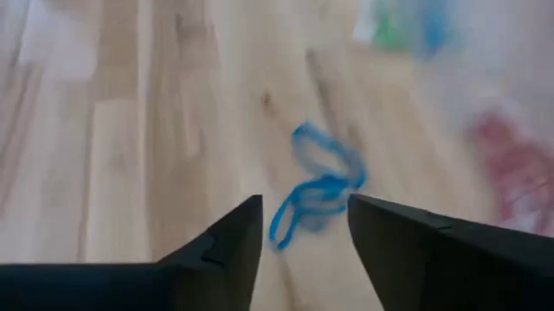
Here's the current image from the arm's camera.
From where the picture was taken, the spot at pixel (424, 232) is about 6 cm away.
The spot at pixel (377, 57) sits 30 cm from the camera.
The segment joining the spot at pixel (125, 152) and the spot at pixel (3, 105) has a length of 15 cm.
